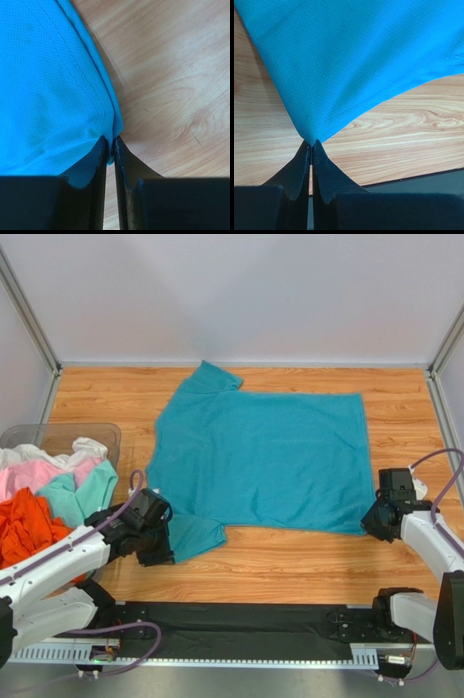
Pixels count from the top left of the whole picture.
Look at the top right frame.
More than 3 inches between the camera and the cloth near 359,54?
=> yes
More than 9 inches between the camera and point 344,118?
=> no
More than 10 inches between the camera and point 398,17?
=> no
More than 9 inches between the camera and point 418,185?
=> yes
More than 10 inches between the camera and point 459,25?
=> no
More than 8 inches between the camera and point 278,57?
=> no
